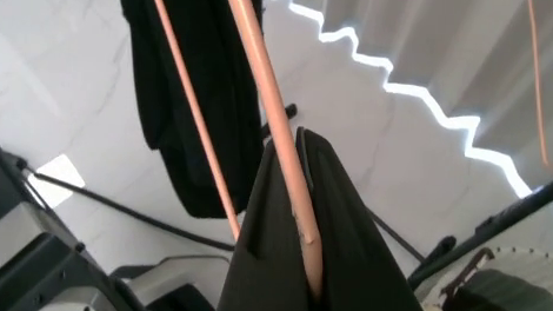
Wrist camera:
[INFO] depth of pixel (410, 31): 132 centimetres
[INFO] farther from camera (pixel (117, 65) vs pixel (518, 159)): pixel (117, 65)
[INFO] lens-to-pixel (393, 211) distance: 134 centimetres
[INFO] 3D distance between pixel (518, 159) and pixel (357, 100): 59 centimetres
